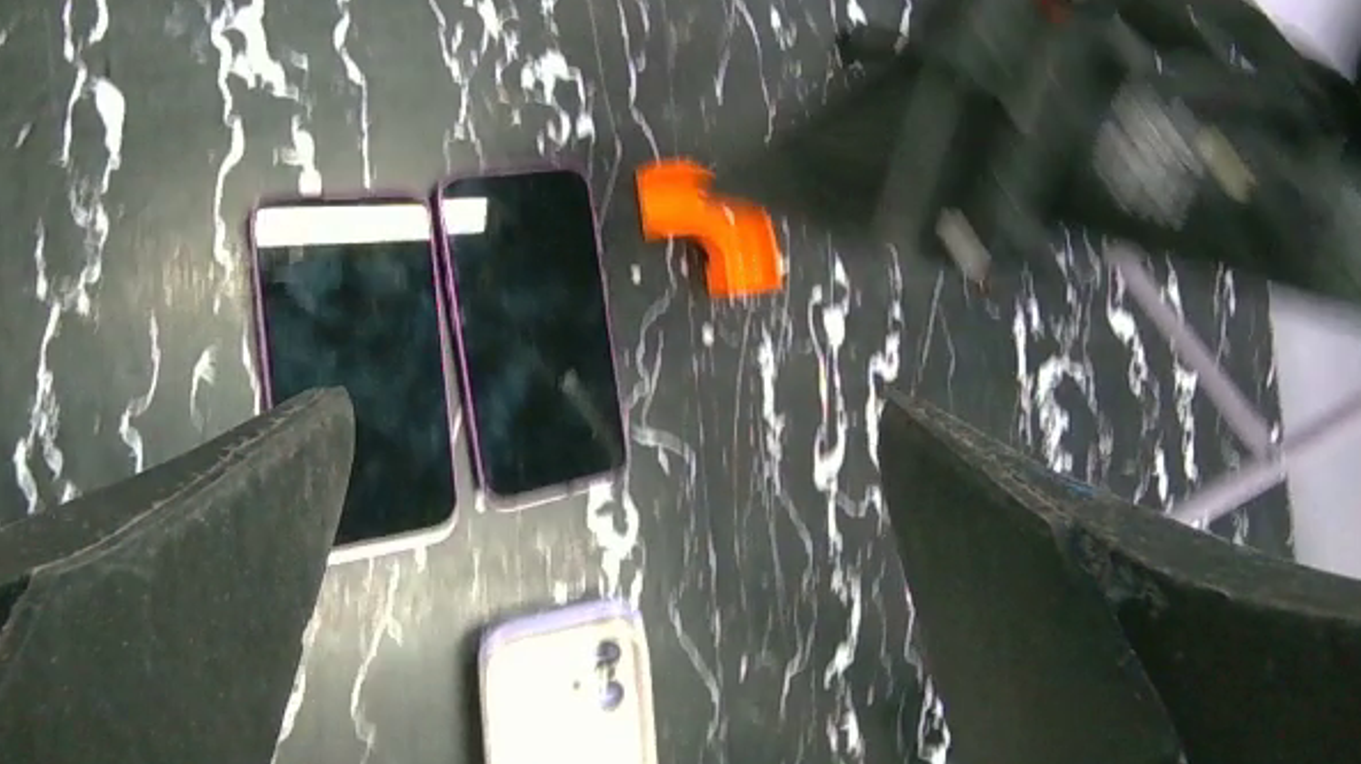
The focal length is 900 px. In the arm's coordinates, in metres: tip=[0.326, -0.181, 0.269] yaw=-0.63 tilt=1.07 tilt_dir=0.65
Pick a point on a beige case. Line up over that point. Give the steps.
Beige case: at (568, 758)
Going straight down, the gripper lands at: (331, 413)
Offset right in the picture ≈ 0.102 m
Offset up in the picture ≈ -0.146 m
Picture right, in the arm's axes = (cos(yaw), sin(yaw)) = (cos(-0.63), sin(-0.63)) = (0.808, -0.589)
Picture up, in the arm's axes = (-sin(yaw), cos(yaw)) = (0.589, 0.808)
Move = offset right × picture right + offset up × picture up = 0.102 × (0.808, -0.589) + (-0.146) × (0.589, 0.808) = (-0.004, -0.178) m
Target = tip + move = (0.326, -0.181) + (-0.004, -0.178) = (0.322, -0.359) m
Length of the move = √((-0.004)² + (-0.178)²) = 0.178 m
Lined up before the move (within 0.02 m)? 0.178 ≥ 0.02, so no
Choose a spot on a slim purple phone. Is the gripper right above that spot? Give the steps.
Slim purple phone: at (517, 230)
Going straight down, the gripper lands at: (331, 413)
Offset right in the picture ≈ 0.074 m
Offset up in the picture ≈ 0.081 m
Picture right, in the arm's axes = (cos(yaw), sin(yaw)) = (cos(-0.63), sin(-0.63)) = (0.808, -0.589)
Picture up, in the arm's axes = (-sin(yaw), cos(yaw)) = (0.589, 0.808)
Move = offset right × picture right + offset up × picture up = 0.074 × (0.808, -0.589) + 0.081 × (0.589, 0.808) = (0.108, 0.022) m
Target = tip + move = (0.326, -0.181) + (0.108, 0.022) = (0.434, -0.159) m
Length of the move = √(0.108² + 0.022²) = 0.110 m
Lined up (within 0.02 m)? 0.110 ≥ 0.02, so no
